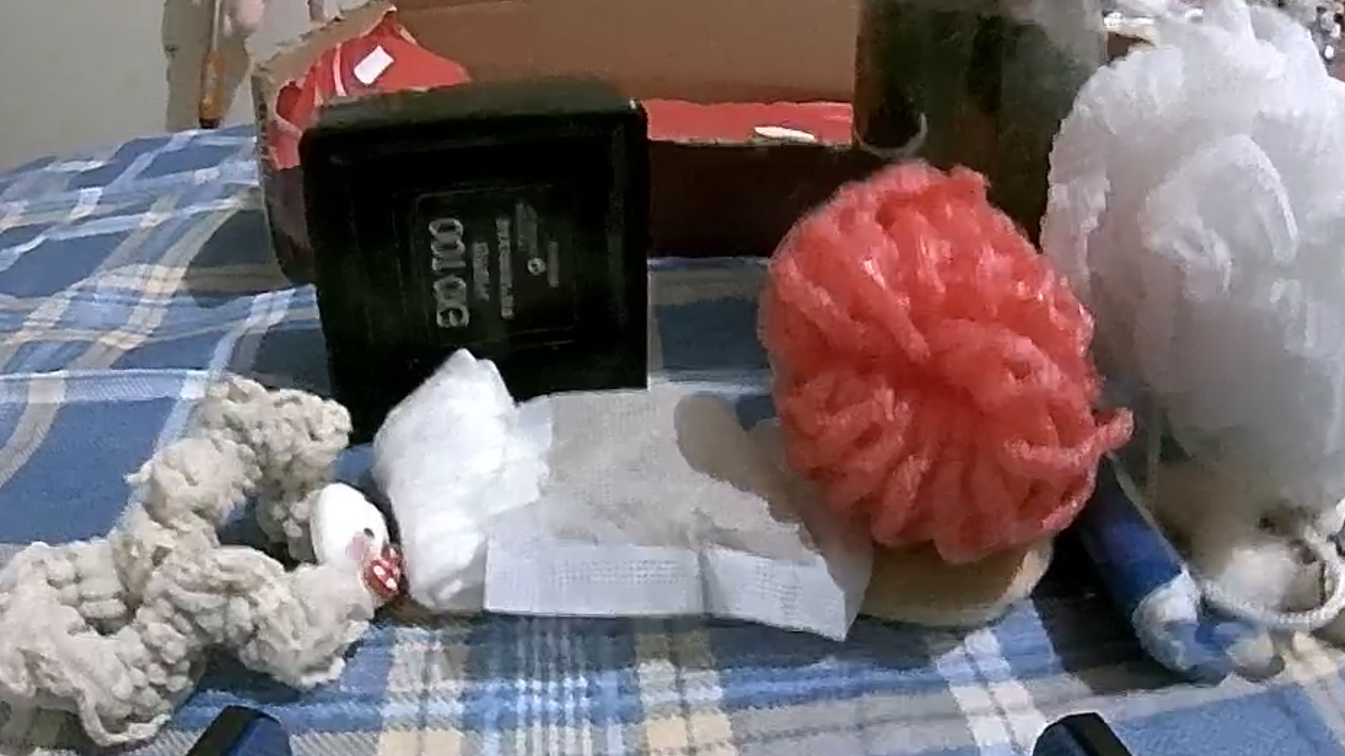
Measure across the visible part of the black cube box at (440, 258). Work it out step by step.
True span: about 6.6 cm
Edges: (316, 274), (646, 234)
Span in pixels = sqrt((646 - 316)^2 + (274 - 234)^2) = 332 px
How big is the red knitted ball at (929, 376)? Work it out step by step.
True span: about 5.9 cm
Edges: (804, 218), (1053, 532)
Span in pixels = sqrt((1053 - 804)^2 + (532 - 218)^2) = 401 px
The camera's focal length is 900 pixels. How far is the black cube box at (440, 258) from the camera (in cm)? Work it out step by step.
Depth = focal length * true span / span in pixels = 900 * 6.6 / 332 = 17.9 cm
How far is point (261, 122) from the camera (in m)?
0.219
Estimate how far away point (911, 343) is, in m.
0.119
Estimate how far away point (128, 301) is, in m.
0.245
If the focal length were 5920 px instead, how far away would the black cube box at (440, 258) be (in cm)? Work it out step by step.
Depth = focal length * true span / span in pixels = 5920 * 6.6 / 332 = 117.7 cm
